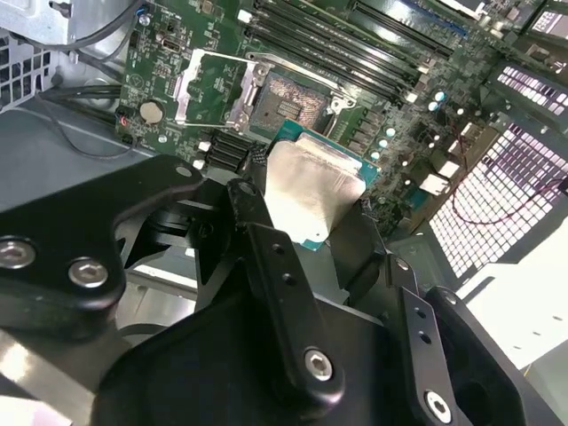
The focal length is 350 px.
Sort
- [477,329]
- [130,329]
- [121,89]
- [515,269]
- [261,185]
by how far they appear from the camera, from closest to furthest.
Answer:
[477,329] → [261,185] → [515,269] → [121,89] → [130,329]

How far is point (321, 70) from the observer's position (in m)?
0.29

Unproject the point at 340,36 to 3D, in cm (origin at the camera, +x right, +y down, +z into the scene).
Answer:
(4.6, -13.8, 27.7)

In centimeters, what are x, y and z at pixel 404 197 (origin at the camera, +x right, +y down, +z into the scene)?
(12.7, -1.5, 36.7)

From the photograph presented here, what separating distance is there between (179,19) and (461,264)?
297mm

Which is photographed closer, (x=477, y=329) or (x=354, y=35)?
(x=477, y=329)

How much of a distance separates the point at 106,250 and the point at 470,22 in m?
0.27

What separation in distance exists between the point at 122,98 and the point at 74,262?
0.29 metres

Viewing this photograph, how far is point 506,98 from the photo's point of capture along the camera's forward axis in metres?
0.27

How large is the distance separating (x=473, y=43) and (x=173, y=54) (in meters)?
0.24

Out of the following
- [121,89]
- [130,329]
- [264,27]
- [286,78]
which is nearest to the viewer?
[264,27]

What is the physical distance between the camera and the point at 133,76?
0.990 ft

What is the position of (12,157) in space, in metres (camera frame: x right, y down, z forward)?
(-0.204, -0.041, 0.264)

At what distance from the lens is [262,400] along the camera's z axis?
2.36 inches

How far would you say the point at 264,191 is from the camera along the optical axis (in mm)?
125

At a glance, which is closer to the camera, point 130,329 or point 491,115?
point 491,115

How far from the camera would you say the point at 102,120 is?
1.108 ft

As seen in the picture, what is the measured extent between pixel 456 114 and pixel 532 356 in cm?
44.6

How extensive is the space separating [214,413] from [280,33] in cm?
28.2

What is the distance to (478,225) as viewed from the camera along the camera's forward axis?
10.89 inches

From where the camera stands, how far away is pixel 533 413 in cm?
8.2

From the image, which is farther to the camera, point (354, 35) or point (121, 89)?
point (121, 89)

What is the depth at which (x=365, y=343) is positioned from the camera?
0.266ft
